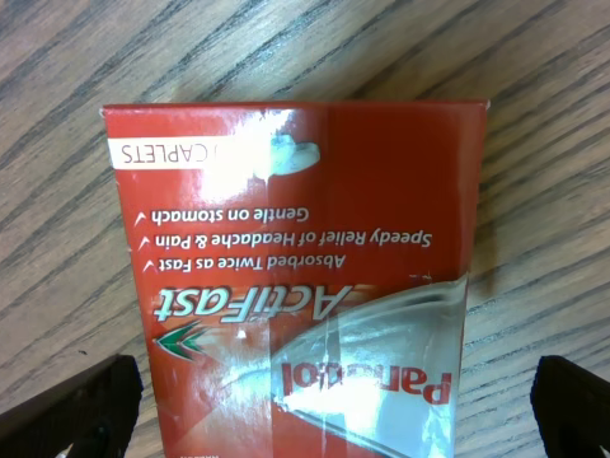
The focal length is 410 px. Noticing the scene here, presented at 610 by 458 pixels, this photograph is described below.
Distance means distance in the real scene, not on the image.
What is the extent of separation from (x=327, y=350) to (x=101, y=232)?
0.072 metres

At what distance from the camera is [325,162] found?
0.075 m

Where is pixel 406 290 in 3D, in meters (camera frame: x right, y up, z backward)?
(0.020, -0.012, -0.082)

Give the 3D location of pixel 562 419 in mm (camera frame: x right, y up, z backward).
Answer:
(52, -39, -80)

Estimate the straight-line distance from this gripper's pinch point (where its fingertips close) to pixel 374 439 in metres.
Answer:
0.018

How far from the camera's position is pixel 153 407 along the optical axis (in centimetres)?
13.8

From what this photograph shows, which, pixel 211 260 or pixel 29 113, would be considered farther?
pixel 29 113

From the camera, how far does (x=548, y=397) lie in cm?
8.6

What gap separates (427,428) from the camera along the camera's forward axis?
0.093 metres

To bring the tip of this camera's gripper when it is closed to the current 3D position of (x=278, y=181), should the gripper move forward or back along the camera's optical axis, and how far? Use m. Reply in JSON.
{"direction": "back", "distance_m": 0.018}

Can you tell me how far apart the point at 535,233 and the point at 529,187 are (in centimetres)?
1.3

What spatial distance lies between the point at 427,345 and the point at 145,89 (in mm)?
89

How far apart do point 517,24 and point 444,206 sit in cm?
4.9

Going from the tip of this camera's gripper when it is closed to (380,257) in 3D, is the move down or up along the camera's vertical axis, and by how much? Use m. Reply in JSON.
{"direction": "up", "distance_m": 0.029}

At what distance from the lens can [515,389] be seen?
0.397ft

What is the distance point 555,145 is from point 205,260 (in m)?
0.086

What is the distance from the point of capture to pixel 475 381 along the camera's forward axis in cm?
12.1

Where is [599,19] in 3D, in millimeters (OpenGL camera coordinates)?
(65, 47, -87)

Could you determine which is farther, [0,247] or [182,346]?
[0,247]

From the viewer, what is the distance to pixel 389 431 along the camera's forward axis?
9.5 centimetres

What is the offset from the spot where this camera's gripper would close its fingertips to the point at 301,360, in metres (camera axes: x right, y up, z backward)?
(-0.006, 0.006, 0.005)

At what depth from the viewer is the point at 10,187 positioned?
0.380 ft

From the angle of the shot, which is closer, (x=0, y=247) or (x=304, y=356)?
(x=304, y=356)

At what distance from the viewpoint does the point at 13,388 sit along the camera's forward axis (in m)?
0.140

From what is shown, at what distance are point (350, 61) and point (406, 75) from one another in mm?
14
